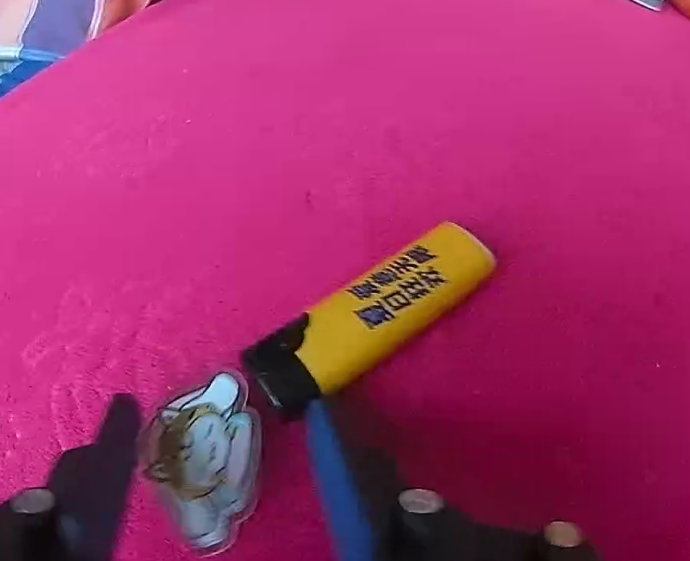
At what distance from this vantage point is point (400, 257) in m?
0.14

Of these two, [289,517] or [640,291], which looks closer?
[289,517]

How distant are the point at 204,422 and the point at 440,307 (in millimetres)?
71

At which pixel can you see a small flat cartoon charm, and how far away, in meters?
(205, 462), 0.102 meters

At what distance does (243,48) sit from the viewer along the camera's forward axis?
23.6 cm

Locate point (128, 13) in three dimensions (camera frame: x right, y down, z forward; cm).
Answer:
(-13.2, -18.0, 27.0)

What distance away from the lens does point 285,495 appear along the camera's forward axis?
0.12 meters

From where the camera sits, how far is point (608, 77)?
0.780 feet

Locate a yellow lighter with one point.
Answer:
(382, 309)

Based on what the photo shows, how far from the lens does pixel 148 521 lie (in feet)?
0.35

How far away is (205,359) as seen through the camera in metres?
0.14

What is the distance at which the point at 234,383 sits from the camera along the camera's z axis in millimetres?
116

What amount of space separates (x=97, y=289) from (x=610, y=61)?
0.30 meters

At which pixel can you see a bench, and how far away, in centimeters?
[511, 104], 21.3 centimeters

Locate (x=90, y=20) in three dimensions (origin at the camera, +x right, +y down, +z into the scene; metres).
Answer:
(-0.159, -0.178, 0.267)

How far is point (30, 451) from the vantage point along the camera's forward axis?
115 millimetres

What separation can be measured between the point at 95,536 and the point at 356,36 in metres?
0.25

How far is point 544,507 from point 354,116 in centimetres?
16.2

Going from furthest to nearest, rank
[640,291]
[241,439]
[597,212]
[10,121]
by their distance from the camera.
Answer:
[10,121] → [597,212] → [640,291] → [241,439]

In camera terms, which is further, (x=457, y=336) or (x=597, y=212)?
(x=597, y=212)
